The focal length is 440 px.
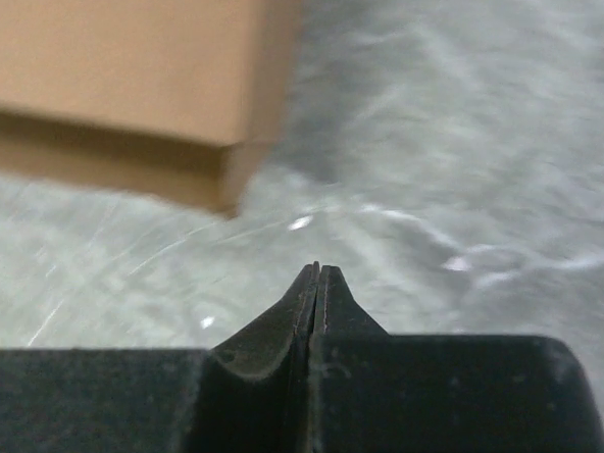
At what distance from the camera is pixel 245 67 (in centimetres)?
13.4

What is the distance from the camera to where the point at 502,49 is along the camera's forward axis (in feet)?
0.585

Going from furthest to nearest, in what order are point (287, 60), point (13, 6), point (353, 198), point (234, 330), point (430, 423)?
point (234, 330) → point (353, 198) → point (287, 60) → point (13, 6) → point (430, 423)

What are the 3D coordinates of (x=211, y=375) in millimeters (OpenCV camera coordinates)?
(-7, 12, 36)

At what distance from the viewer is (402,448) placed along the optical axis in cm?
2.9

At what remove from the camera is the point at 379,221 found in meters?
0.200

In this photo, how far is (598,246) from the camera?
19.0 cm

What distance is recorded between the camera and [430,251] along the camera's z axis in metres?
0.200

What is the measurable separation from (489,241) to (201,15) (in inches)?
5.84

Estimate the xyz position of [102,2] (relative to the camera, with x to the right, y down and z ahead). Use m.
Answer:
(-0.059, -0.067, 0.135)

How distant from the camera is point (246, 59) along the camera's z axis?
0.133 metres

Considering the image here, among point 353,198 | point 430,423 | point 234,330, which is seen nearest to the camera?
point 430,423

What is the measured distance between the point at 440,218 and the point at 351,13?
0.096 meters

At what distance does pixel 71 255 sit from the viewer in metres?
0.222

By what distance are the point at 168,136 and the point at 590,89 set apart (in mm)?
171

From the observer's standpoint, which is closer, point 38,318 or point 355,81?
point 355,81

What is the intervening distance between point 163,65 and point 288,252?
10.0 centimetres

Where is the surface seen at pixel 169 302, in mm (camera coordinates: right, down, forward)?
(-63, 37, 221)

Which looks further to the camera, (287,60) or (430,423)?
(287,60)

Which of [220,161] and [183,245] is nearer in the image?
[220,161]

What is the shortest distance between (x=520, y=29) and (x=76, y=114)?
0.171 meters

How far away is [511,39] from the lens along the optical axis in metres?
0.177

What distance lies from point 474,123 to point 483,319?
0.299 ft
